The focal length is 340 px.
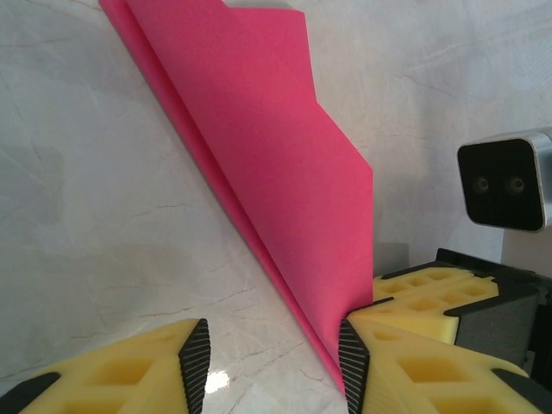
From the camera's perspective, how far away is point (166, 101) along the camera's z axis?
0.339 feet

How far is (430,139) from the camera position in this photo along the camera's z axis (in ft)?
0.67

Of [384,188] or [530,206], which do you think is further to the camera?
[384,188]

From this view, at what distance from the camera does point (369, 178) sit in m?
0.12

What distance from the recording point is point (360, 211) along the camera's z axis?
12.3 cm

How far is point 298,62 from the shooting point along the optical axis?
0.14m

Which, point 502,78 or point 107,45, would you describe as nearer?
point 107,45

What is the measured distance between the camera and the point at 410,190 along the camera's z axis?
0.19 m

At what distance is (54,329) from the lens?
0.293 feet

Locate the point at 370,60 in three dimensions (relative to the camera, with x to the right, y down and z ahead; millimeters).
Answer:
(49, -72, 165)

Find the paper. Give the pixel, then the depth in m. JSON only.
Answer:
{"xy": [276, 155], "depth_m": 0.111}

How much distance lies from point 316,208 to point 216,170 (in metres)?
0.04

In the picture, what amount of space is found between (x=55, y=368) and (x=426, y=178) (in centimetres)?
20.1

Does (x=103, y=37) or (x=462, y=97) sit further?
(x=462, y=97)

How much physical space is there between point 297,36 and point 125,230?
0.10 m

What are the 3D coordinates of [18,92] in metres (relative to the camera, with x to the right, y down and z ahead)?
(-0.062, -0.028, 0.082)

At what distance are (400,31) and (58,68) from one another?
166 mm

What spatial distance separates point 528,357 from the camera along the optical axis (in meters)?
0.13
